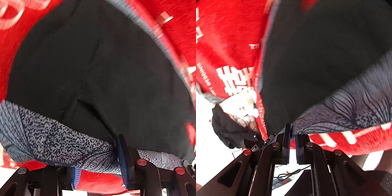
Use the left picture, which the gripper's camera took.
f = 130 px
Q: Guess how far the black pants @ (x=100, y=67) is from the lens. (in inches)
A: roughly 5 in
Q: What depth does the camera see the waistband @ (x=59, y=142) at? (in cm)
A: roughly 8 cm
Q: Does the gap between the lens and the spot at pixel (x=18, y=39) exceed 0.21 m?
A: no
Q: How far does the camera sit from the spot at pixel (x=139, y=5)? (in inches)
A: roughly 10 in
